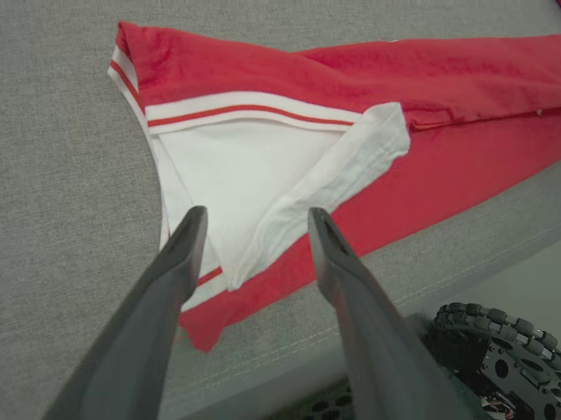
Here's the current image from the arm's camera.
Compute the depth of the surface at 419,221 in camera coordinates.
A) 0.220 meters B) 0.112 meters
A

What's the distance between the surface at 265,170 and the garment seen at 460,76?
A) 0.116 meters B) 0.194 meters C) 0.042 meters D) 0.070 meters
B

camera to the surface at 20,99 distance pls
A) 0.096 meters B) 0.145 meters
B

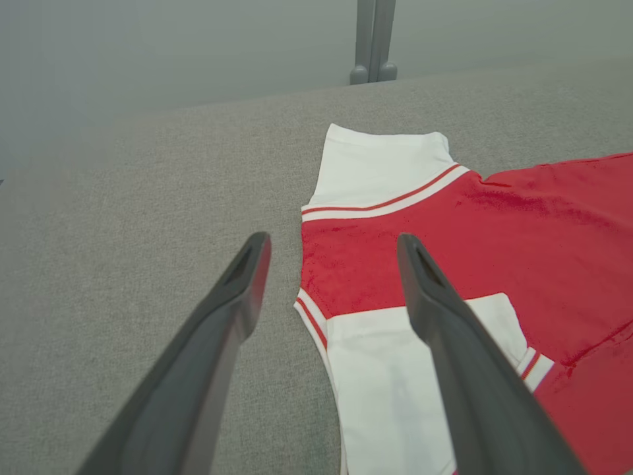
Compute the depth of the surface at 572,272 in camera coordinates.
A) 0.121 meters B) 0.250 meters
B

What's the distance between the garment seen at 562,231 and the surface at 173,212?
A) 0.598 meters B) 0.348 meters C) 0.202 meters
B

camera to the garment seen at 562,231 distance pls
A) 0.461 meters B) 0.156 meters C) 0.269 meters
C

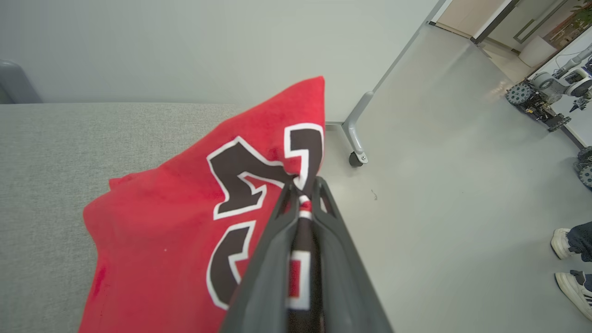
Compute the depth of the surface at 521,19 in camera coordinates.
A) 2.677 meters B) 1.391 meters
A

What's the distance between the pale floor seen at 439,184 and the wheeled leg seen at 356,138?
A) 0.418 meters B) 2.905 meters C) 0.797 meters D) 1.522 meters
A

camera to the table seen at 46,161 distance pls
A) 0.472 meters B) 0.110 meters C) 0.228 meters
C

